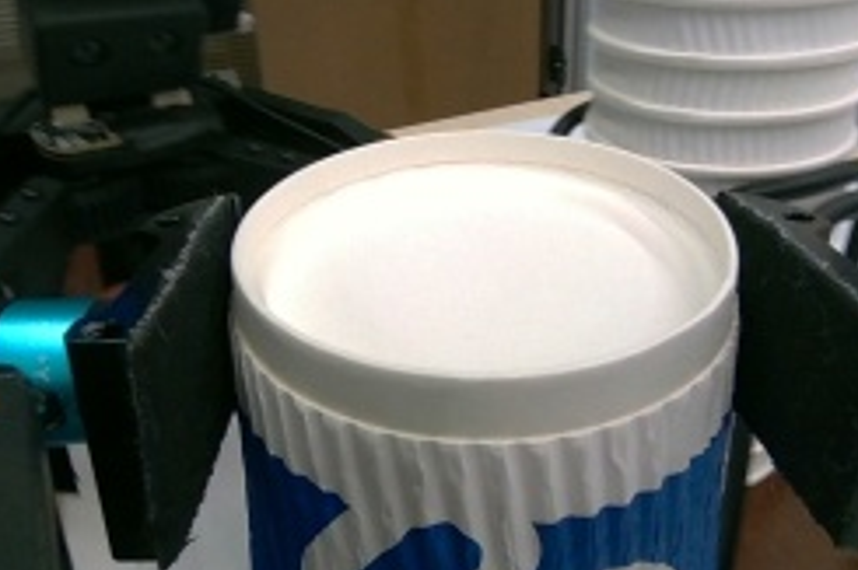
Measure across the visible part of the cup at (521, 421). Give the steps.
Physical span ≈ 5.7 cm
Endpoints: (243, 421), (733, 421)
Apparent span = 733 - 243 = 490 px
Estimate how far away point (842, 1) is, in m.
0.18
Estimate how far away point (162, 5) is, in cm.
18.0
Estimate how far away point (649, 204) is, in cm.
10.4
